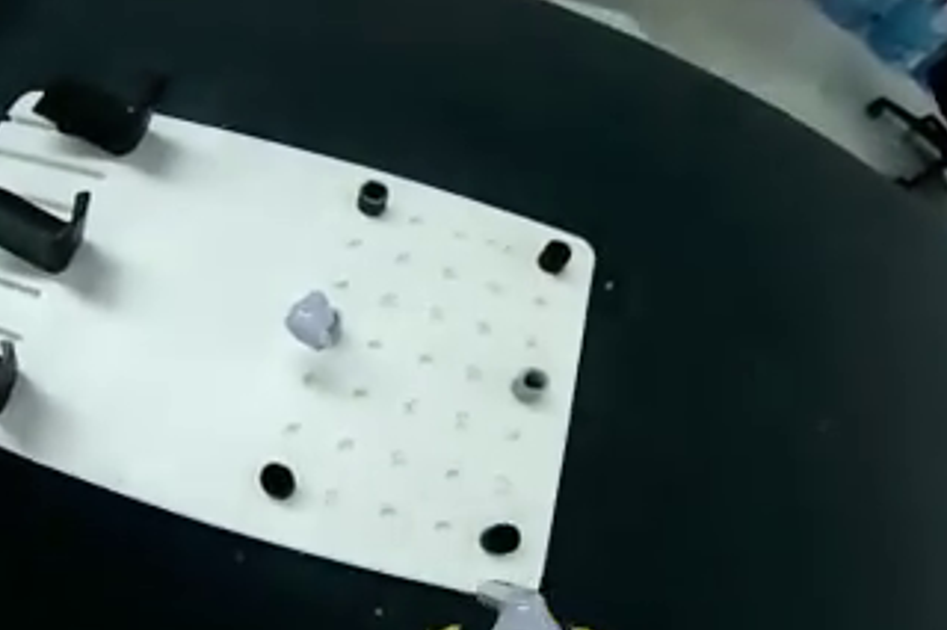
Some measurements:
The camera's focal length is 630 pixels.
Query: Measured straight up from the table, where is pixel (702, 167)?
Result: Pixel (702, 167) is 0.0 cm above the table.
